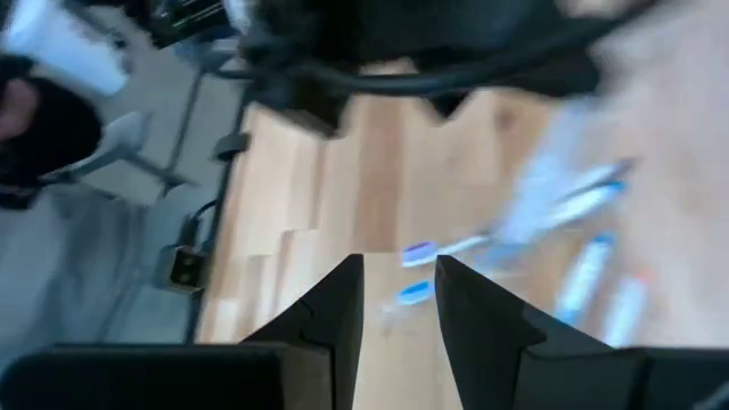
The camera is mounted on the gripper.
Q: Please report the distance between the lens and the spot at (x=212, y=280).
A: Estimated at 16.6 inches.
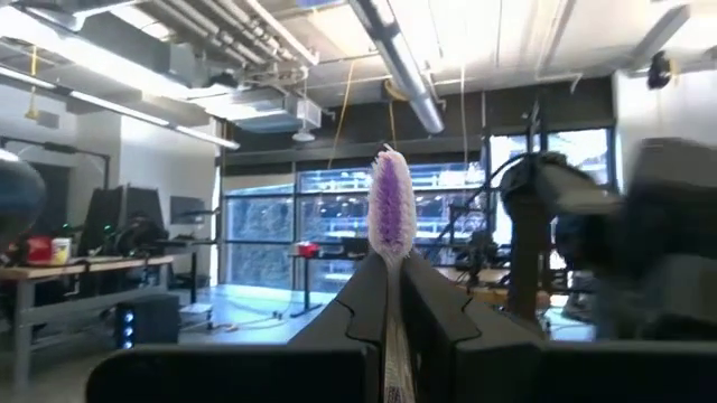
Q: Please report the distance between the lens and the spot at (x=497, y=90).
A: Estimated at 171.0 inches.
